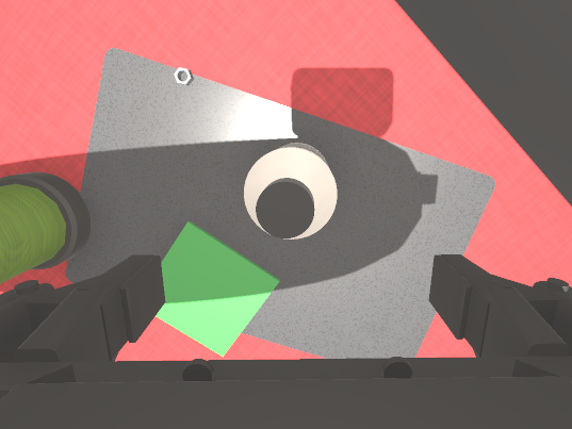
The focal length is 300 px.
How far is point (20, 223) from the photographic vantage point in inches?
9.80

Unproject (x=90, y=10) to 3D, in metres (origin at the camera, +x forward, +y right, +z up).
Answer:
(0.256, -0.163, 0.173)

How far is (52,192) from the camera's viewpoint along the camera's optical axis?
281 mm

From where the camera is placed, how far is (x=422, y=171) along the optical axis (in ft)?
0.868

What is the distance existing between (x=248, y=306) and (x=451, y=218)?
21.5 cm

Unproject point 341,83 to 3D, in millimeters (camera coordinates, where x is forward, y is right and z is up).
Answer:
(252, 50, 115)

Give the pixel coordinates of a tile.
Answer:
(211, 289)

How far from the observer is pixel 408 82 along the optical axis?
24.6cm

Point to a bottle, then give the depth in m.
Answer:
(289, 196), 0.152 m

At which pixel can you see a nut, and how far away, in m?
[180, 72], 0.259 m

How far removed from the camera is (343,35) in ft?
0.793

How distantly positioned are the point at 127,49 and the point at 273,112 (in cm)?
13.6

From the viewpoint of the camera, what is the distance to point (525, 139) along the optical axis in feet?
2.034

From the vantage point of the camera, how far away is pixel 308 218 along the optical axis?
154 millimetres

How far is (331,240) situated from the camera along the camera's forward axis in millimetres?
290
